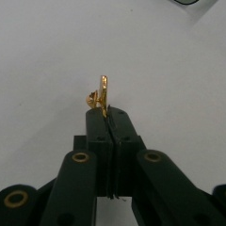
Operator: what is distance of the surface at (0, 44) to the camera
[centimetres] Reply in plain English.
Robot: Estimated at 14.9 cm.
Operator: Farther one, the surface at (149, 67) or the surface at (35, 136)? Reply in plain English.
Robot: the surface at (149, 67)
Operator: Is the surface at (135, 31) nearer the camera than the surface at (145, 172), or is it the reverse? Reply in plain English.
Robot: It's the surface at (145, 172).
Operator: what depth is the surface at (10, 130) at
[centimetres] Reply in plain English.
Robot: I'd say 11.9 cm.
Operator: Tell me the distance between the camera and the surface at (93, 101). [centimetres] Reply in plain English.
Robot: 13.0 cm, roughly.
